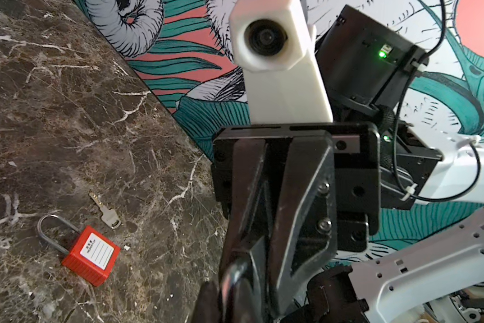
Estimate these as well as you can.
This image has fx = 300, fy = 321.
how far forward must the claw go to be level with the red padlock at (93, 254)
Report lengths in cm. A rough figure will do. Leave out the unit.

17

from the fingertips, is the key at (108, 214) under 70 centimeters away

Yes

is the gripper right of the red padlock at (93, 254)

Yes

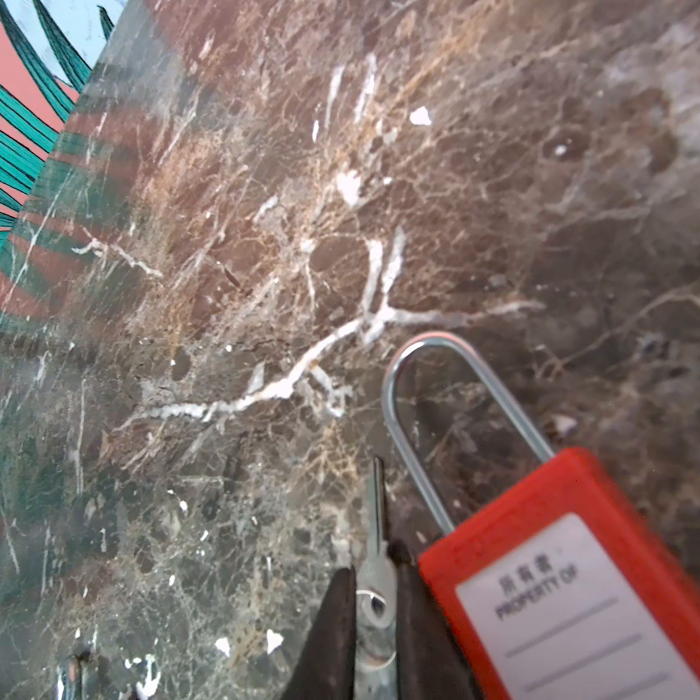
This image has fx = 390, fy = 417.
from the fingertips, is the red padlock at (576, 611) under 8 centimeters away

Yes

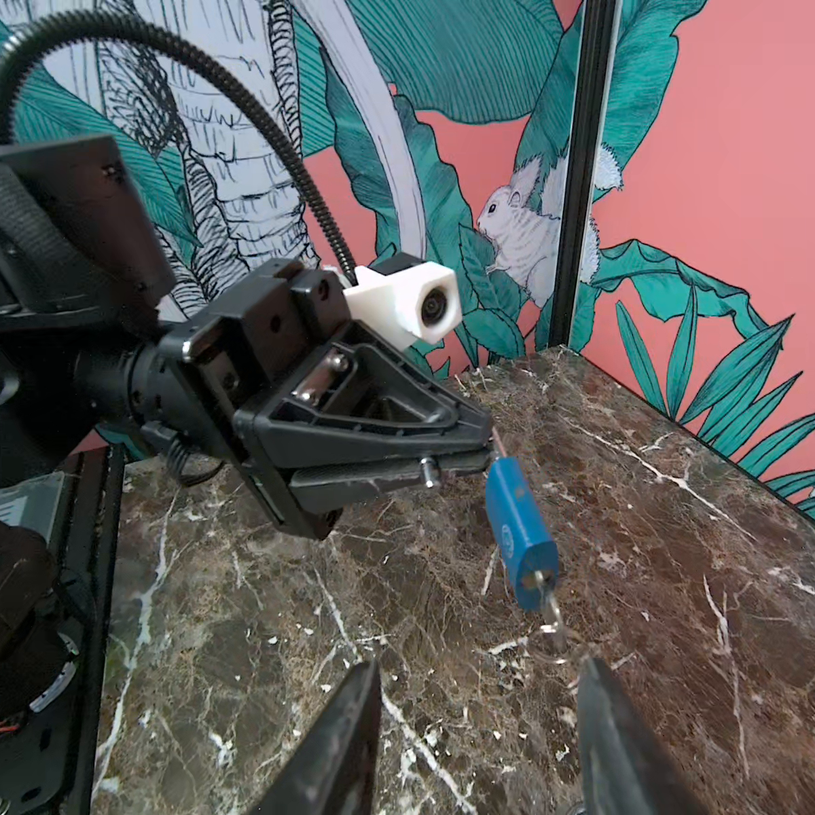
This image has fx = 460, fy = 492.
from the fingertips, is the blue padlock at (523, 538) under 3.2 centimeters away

No

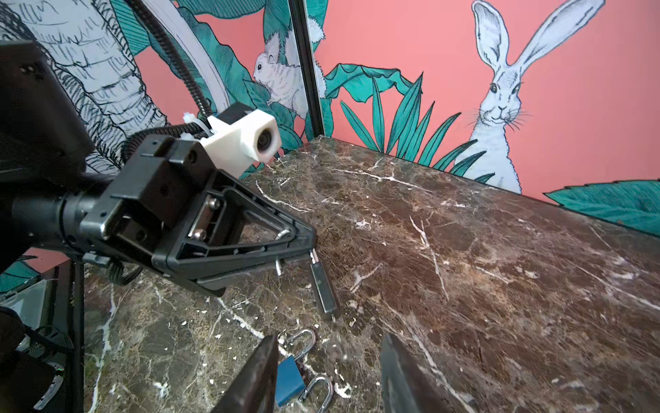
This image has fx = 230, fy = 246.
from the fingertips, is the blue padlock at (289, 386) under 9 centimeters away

No

